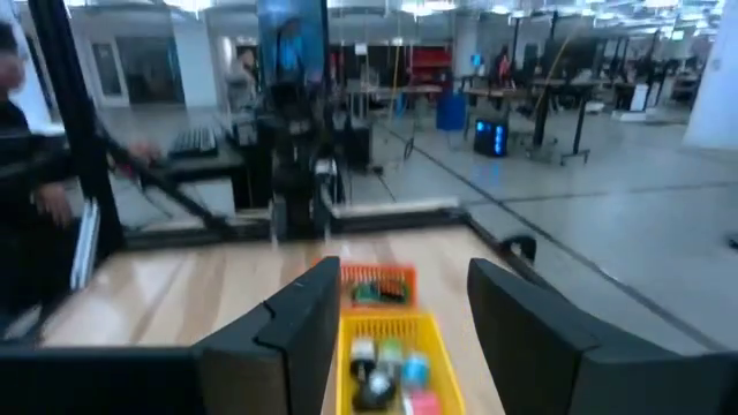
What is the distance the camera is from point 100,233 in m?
0.698

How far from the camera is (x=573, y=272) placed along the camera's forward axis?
2.259 meters

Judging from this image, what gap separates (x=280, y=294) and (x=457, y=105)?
4.903 m

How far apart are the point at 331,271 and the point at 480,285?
38 mm

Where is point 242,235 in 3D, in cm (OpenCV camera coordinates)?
(-26.0, 5.4, 76.4)

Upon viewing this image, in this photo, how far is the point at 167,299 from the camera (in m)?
0.579

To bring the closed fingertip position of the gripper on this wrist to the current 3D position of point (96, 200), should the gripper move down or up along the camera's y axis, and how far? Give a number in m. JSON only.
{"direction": "up", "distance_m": 0.035}

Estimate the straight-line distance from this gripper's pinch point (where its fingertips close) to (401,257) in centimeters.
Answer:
60.0

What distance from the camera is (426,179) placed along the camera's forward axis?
3.742 m

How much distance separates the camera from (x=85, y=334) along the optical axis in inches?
19.63

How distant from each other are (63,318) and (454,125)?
15.250ft

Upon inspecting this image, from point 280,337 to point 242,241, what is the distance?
74.8 centimetres

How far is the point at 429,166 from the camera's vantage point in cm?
416.6

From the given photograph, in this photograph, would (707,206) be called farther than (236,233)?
Yes

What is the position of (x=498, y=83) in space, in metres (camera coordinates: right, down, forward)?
(1.587, -1.550, 4.609)

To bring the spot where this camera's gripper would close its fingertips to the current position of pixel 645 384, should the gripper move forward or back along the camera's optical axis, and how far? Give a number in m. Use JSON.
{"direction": "back", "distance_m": 0.063}

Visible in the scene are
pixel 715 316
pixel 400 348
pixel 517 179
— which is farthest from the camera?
pixel 517 179

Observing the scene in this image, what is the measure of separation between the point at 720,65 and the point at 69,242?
5.792 metres

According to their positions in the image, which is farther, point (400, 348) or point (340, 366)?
point (400, 348)

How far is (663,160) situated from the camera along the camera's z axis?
171.97 inches

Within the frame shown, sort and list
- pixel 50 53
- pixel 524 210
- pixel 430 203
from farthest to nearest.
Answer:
pixel 524 210 → pixel 430 203 → pixel 50 53

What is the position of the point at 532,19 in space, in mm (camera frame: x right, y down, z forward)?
(1919, -2253, 4406)

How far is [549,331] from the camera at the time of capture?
0.216ft

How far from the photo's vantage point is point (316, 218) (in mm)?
776

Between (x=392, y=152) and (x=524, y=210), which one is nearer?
(x=524, y=210)

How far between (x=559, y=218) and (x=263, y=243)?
2805 millimetres

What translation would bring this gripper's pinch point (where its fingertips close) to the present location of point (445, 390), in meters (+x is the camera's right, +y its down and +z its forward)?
(0.064, 0.159, 0.258)
